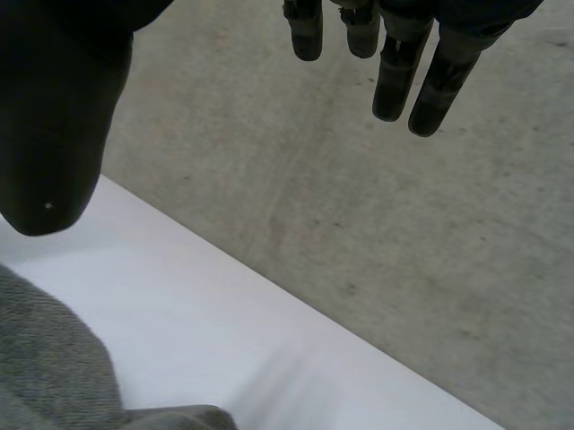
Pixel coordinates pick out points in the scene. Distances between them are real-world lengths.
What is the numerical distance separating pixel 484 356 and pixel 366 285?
22.1cm

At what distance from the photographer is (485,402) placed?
0.59 metres

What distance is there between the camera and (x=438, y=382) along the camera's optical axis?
0.61m

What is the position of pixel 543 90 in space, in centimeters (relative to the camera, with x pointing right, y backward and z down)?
(38.8, -52.3, -18.3)

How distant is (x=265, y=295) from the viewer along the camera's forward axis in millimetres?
656

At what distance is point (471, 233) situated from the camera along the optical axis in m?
0.57

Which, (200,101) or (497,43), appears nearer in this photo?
(497,43)

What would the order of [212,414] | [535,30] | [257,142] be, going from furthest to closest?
1. [257,142]
2. [535,30]
3. [212,414]

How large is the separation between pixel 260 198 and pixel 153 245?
0.731ft

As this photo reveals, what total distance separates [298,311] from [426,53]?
0.50 meters

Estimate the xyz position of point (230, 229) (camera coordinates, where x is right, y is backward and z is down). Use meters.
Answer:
(-0.114, -0.751, 0.037)

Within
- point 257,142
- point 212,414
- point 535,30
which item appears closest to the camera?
point 212,414

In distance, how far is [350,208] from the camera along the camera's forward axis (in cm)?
64.9

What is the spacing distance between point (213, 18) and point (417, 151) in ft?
1.62

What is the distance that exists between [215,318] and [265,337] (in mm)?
82

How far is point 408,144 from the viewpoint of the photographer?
1.974 ft

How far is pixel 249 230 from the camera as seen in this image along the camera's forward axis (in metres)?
0.73

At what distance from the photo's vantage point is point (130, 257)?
0.58 meters

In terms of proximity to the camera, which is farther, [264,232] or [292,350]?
[264,232]

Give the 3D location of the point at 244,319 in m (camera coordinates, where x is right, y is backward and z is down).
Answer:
(-0.063, -0.559, 0.170)

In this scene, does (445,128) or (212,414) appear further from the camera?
(445,128)

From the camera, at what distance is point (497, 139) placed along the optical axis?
551 mm

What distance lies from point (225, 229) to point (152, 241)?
156 millimetres
